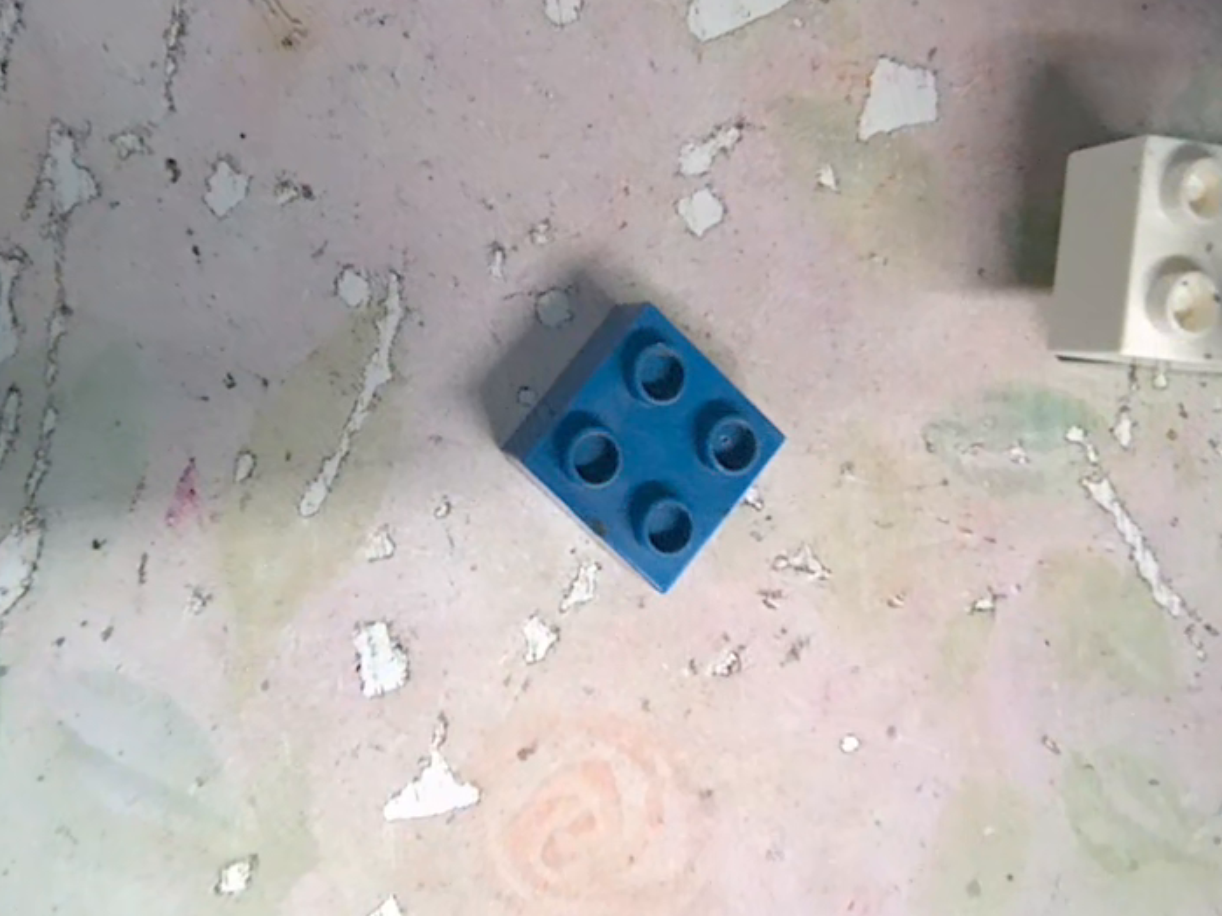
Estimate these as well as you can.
**Question:** Looking at this photo, what's the depth of the white brick at (1186, 256)? Answer in cm. Digits only.
**Answer:** 18.5

**Question:** Would you say the blue brick at (640, 441) is wider than 5.9 centimeters? Reply YES or NO.
**Answer:** NO

**Question:** Quick one: depth of the blue brick at (640, 441)? Answer in cm. Digits only.
**Answer:** 18.5

